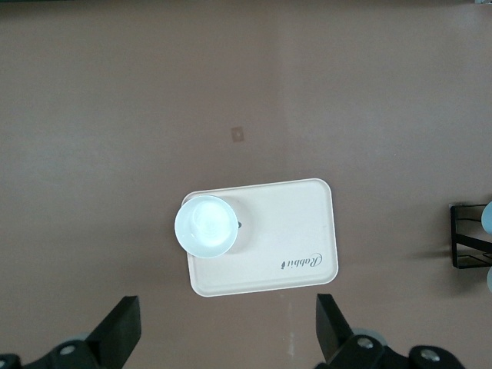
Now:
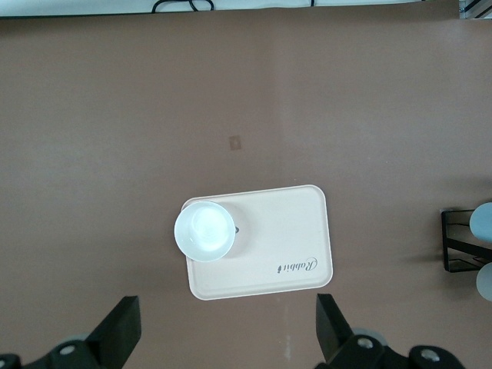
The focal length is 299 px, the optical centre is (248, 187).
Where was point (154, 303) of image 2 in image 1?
[155, 299]
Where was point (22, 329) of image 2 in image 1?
[19, 326]
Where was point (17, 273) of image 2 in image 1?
[12, 269]
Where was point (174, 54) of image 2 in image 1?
[174, 41]
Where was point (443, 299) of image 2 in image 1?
[451, 295]
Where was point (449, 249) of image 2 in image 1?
[458, 245]
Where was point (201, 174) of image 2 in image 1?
[202, 167]
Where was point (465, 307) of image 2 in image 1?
[473, 304]
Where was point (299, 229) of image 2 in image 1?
[304, 224]
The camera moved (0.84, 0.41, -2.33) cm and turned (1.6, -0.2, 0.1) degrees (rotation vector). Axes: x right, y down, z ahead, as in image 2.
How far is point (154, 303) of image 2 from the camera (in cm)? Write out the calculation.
In image 1: (155, 299)
Lens distortion: small
Corrected for the turn = (155, 299) rotated by (-1.6, 0.2, -0.1) degrees = (155, 309)
Parallax in y = 309 − 303 = 6 px, too small to triangulate
Depth by eye ≈ 63.8 cm
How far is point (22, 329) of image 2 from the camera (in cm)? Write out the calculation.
In image 1: (19, 326)
Lens distortion: small
Corrected for the turn = (19, 326) rotated by (-1.6, 0.2, -0.1) degrees = (18, 336)
Parallax in y = 336 − 329 = 7 px, too small to triangulate
Depth by eye ≈ 63.9 cm
